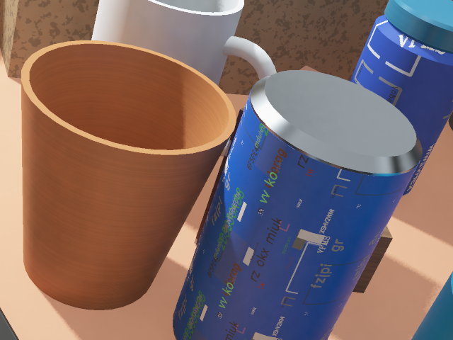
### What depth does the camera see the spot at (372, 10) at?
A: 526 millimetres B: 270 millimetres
A

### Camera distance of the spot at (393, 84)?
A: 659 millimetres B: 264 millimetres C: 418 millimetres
C

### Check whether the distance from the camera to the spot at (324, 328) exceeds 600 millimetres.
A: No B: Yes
A

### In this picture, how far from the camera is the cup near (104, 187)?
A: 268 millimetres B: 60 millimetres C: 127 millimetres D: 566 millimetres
A

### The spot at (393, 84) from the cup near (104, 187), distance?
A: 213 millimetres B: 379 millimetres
A

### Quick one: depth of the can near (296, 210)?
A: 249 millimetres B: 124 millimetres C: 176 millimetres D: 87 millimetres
A

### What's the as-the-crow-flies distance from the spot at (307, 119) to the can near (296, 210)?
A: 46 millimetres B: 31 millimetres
B

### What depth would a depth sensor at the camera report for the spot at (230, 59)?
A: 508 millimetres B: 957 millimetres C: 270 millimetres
A

